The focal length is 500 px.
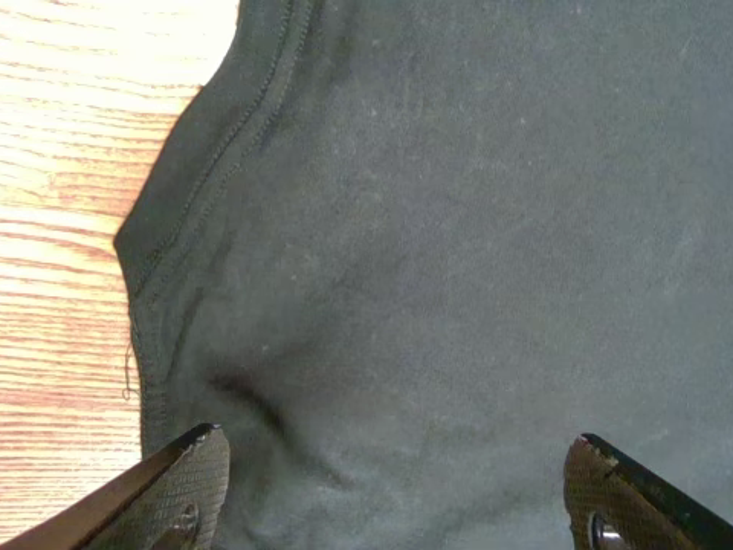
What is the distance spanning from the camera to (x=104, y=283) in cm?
20.2

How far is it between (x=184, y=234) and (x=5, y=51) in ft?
0.283

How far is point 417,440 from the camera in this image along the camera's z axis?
0.772ft

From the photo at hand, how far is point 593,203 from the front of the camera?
23.1 cm

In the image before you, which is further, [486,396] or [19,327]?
[486,396]

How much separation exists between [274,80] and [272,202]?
1.90 inches

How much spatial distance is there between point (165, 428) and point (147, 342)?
38 mm

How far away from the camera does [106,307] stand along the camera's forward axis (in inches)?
8.00

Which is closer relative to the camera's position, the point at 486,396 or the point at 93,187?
the point at 93,187

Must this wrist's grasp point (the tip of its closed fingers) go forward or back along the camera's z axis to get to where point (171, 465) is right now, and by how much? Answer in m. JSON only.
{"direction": "back", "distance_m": 0.019}

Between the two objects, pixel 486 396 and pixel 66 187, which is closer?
pixel 66 187

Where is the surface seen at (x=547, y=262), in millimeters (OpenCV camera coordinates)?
(87, -6, 232)

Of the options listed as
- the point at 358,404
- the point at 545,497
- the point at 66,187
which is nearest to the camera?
the point at 66,187

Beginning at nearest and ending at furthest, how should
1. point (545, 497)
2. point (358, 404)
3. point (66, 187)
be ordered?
point (66, 187) < point (358, 404) < point (545, 497)

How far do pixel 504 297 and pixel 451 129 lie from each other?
0.081 metres

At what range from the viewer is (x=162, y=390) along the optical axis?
21.2 cm

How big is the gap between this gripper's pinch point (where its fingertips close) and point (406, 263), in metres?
0.132

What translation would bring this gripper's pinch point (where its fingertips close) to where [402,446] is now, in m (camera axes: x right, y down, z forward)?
(0.012, 0.047, 0.139)

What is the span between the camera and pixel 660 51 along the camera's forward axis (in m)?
0.225

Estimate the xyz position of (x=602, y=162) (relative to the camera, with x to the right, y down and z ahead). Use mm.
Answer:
(113, -54, 229)

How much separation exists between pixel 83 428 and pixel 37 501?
0.036 metres

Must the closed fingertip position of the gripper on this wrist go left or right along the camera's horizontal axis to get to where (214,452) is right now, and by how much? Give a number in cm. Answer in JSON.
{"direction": "left", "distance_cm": 3.3}

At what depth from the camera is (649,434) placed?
0.848ft

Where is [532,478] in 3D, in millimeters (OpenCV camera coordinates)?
(86, 105, 249)

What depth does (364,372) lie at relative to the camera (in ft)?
0.739

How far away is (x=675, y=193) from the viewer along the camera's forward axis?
0.238 meters

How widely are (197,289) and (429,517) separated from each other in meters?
0.156
